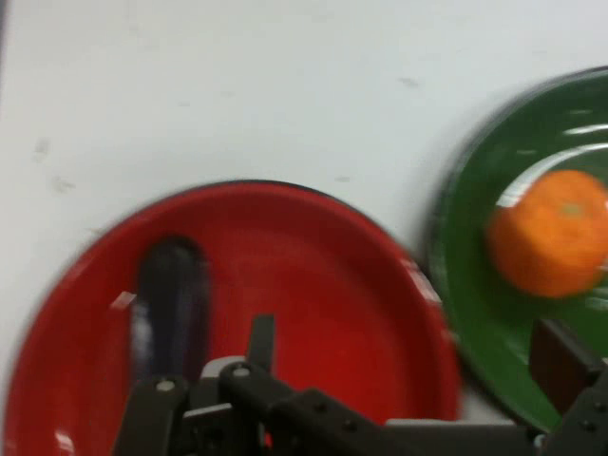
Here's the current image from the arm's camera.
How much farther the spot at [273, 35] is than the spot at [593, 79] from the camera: 8.4 cm.
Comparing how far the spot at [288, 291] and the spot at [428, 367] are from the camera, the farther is the spot at [288, 291].
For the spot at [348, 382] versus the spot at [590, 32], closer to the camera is the spot at [348, 382].
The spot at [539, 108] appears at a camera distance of 33.6 cm.
